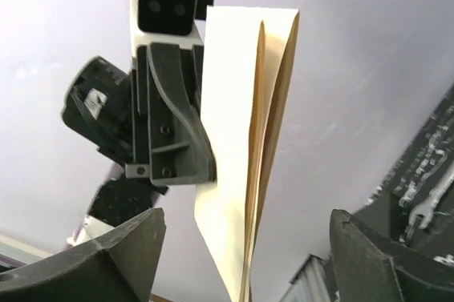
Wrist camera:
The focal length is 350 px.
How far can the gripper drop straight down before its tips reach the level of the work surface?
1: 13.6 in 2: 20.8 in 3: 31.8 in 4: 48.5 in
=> 1
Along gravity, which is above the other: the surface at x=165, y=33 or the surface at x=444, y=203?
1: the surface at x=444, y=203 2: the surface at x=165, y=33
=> 2
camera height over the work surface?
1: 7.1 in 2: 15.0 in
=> 2
